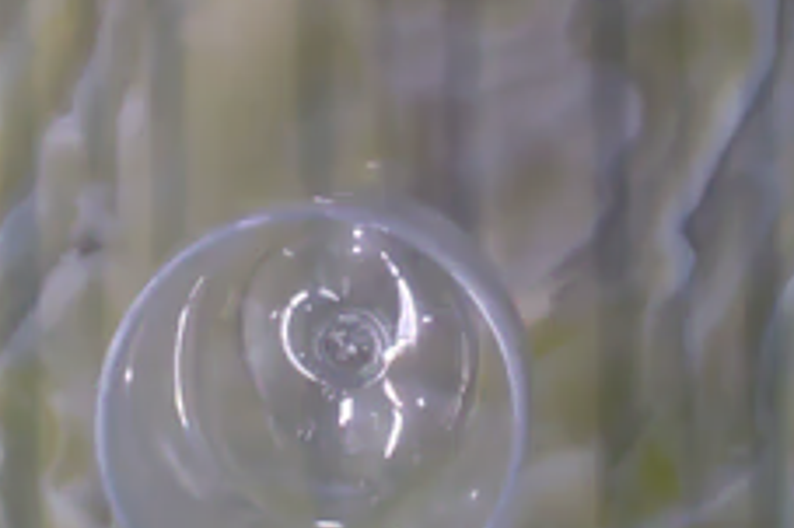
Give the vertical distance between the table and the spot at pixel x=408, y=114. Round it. 0.00 metres.
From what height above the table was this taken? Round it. 0.42 metres.
